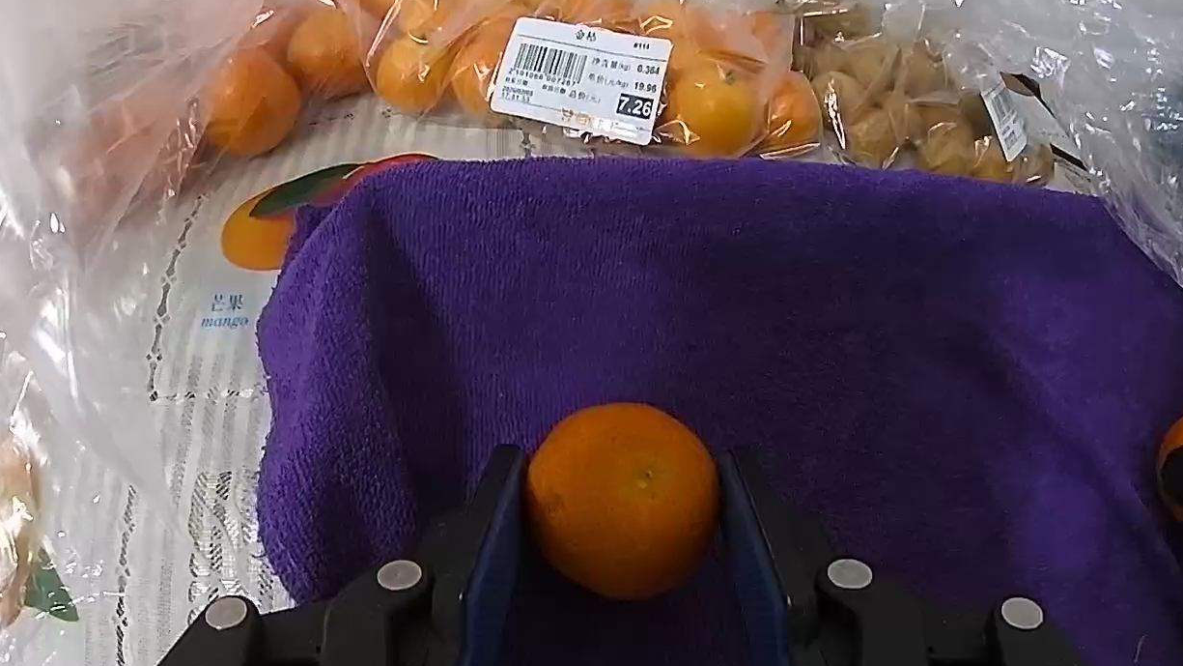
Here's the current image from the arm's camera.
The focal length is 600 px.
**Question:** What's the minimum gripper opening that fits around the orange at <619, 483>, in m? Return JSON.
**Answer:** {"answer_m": 0.037}

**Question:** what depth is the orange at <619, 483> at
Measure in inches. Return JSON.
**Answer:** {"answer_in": 4.1}

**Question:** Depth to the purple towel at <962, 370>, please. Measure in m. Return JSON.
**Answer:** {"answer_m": 0.163}

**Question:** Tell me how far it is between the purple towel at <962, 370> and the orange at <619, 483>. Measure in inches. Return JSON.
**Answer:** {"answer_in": 4.8}

